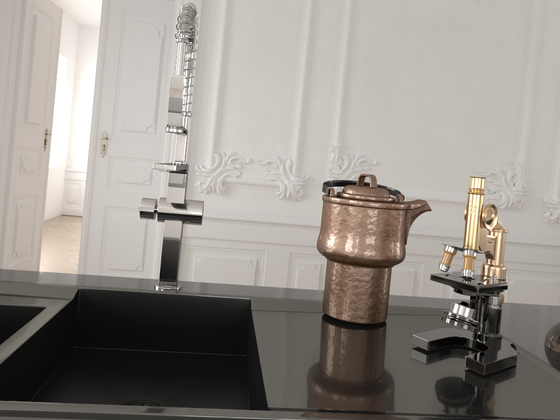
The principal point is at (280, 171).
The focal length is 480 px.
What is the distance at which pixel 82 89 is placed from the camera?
830cm

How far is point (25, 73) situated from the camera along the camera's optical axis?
386 centimetres

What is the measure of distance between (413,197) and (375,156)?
406 mm

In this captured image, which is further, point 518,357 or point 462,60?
point 462,60

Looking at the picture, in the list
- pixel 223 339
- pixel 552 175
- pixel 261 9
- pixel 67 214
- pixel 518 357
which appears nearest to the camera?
pixel 518 357

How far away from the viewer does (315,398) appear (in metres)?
0.61

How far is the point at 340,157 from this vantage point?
3481 millimetres

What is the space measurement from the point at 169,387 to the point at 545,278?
363 centimetres

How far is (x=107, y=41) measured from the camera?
3.83m

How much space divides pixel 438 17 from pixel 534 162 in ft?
4.31

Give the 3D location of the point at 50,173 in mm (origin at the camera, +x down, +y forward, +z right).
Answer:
(27, 7542, -3588)

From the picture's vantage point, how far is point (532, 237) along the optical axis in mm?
3660

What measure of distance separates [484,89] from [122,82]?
9.14 ft

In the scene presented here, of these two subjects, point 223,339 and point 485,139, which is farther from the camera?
point 485,139

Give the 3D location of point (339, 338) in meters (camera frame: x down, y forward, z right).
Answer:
(0.29, 0.83, 0.10)

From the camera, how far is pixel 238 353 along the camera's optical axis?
3.25ft

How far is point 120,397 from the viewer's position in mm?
784

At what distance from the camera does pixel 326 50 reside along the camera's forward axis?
3.46 m

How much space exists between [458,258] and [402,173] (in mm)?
768

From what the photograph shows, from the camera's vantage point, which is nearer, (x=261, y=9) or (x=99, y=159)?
(x=261, y=9)

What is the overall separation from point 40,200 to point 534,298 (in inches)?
165

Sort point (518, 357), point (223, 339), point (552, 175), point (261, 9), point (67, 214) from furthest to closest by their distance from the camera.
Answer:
point (67, 214) → point (552, 175) → point (261, 9) → point (223, 339) → point (518, 357)

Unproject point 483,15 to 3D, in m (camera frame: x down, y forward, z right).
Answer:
(-1.15, 3.58, 1.51)
